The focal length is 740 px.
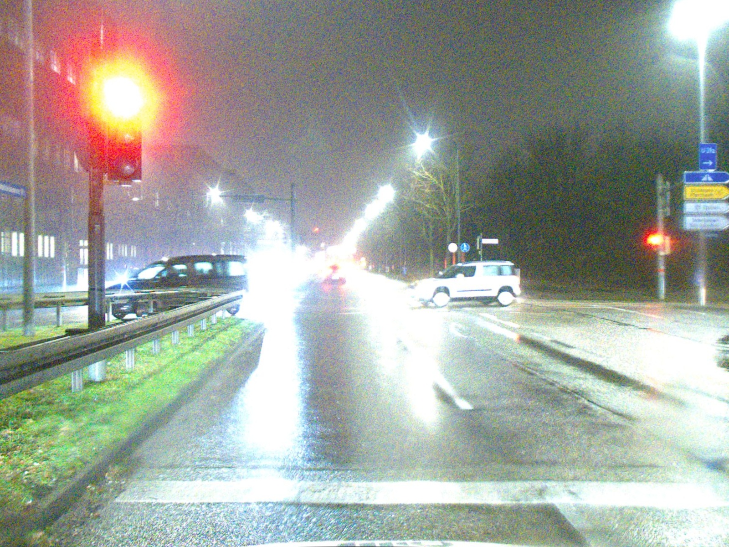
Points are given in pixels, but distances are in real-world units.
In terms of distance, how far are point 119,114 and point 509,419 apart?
5495mm

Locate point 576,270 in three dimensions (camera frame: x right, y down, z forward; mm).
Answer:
(15089, -229, 52597)

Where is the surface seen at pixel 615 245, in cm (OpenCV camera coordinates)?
(1876, -200, 5508)

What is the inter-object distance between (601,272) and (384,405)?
4596 cm

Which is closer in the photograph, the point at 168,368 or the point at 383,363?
the point at 168,368

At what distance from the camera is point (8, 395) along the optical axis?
16.2 ft

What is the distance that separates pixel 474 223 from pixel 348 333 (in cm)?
3042

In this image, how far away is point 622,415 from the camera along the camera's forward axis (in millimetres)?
7882

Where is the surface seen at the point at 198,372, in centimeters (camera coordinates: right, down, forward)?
(-216, 123, 956)

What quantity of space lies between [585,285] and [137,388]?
4626 cm

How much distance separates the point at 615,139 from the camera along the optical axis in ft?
183

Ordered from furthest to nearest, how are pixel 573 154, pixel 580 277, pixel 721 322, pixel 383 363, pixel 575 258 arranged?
pixel 573 154
pixel 575 258
pixel 580 277
pixel 721 322
pixel 383 363

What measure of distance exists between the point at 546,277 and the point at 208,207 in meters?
26.8

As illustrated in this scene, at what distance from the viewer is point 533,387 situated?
31.8 ft

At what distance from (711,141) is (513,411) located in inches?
855

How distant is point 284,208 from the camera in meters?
42.0

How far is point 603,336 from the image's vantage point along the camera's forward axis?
16715 mm

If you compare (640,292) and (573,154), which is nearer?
(640,292)

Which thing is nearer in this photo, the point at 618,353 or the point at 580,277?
the point at 618,353

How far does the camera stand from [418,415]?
7.93 m

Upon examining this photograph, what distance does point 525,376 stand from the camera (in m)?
10.9

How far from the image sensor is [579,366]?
11.8m

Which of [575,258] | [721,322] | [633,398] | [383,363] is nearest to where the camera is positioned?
[633,398]
